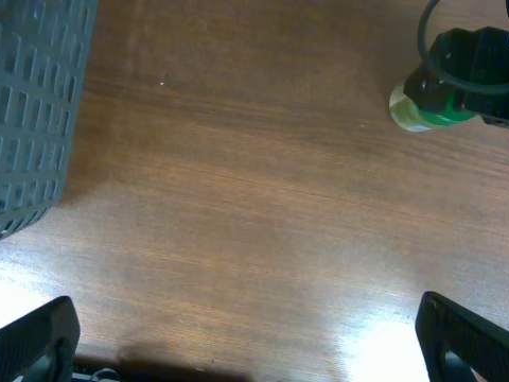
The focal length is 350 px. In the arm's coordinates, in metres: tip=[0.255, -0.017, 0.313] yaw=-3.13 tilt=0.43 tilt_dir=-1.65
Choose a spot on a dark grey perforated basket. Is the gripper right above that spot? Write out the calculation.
Dark grey perforated basket: pixel (0, 49)
Spot straight below the gripper: (238, 212)
Gap right in the image ~ -0.164 m
Gap up in the image ~ 0.125 m
Image right, in the arm's axes = (cos(yaw), sin(yaw)) = (cos(-3.13), sin(-3.13)) = (-1.000, -0.012)
Image up, in the arm's axes = (-sin(yaw), cos(yaw)) = (0.012, -1.000)
Move = gap right * image right + gap up * image up = -0.164 * (-1.000, -0.012) + 0.125 * (0.012, -1.000) = (0.166, -0.123) m
Goal = tip + move = (0.255, -0.017) + (0.166, -0.123) = (0.421, -0.140) m
Distance to move = sqrt(0.166**2 + (-0.123)**2) = 0.207 m
Lined up (within 0.02 m)? 0.207 >= 0.02, so no
